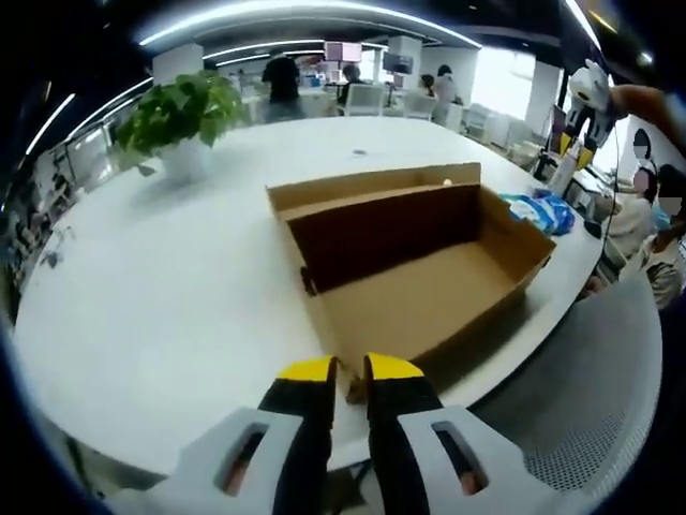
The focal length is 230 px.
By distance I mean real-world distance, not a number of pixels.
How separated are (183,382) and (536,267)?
39.8 centimetres

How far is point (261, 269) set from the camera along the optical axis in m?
0.279

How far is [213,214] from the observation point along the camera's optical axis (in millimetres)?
368

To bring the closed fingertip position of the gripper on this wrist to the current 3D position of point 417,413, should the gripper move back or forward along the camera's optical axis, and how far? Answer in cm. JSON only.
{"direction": "back", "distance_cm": 6.6}

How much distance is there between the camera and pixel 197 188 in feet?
1.468

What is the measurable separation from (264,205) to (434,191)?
0.956 feet

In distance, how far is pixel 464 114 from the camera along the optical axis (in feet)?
11.745

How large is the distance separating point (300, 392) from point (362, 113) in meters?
2.909

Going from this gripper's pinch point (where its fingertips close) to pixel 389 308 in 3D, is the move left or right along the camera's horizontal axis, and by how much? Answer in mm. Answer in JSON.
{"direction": "right", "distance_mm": 45}

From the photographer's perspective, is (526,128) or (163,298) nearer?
(163,298)

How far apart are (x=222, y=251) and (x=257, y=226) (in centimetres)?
7.2

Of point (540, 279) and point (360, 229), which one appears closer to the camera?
point (360, 229)

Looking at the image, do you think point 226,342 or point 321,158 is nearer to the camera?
point 226,342

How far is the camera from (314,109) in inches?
100.84

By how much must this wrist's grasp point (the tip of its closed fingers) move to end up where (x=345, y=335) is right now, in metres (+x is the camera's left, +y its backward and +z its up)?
(0.003, -0.094, -0.030)

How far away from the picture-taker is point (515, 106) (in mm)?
3003

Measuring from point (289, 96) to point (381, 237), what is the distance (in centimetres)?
284.3

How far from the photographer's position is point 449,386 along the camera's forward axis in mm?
181

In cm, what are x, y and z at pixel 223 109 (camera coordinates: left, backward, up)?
(32.9, -42.4, 37.4)

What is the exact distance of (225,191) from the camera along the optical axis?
427 millimetres

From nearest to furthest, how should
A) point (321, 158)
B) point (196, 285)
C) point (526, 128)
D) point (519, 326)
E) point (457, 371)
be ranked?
point (457, 371) → point (519, 326) → point (196, 285) → point (321, 158) → point (526, 128)

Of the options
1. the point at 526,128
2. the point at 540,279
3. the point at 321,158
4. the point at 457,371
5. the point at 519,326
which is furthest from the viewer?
the point at 526,128

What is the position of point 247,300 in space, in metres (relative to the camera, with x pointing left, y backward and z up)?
(0.123, -0.244, -0.053)

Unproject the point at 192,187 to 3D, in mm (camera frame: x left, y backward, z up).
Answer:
(402, -451, 173)

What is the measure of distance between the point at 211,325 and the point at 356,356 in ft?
0.546

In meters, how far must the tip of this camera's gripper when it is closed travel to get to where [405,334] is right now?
0.118

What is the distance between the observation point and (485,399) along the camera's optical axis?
167 millimetres
